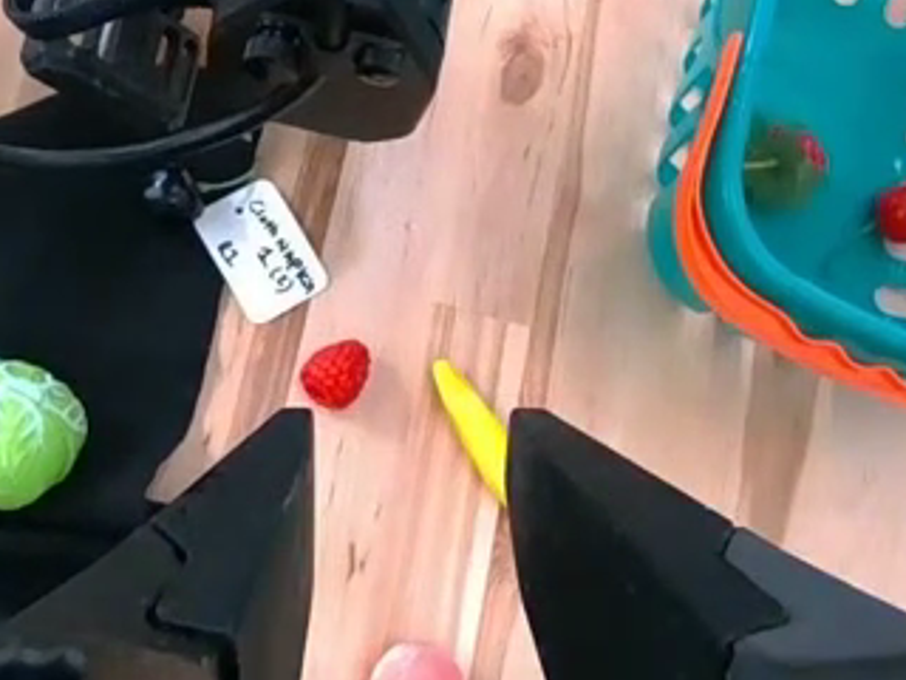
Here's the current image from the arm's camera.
**The lime-green ball would fall on which page of a book spread, left or right, if the image is printed as-is?**
left

**If the robot visits the lime-green ball first and then the red berry, which way does it travel between them, left or right?**
right

